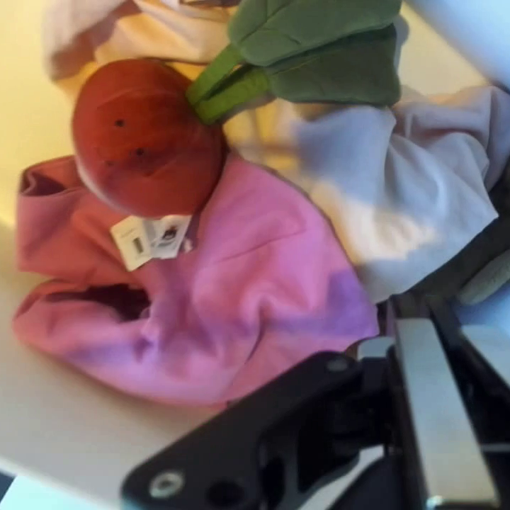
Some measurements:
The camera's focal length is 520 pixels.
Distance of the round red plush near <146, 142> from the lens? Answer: approximately 24.3 cm
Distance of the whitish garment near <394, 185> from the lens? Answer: approximately 26.6 cm
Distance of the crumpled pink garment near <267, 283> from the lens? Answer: approximately 27.0 cm
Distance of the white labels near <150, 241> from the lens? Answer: approximately 30.1 cm
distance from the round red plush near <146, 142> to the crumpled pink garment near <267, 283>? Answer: approximately 9.0 cm
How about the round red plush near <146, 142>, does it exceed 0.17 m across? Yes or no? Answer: no
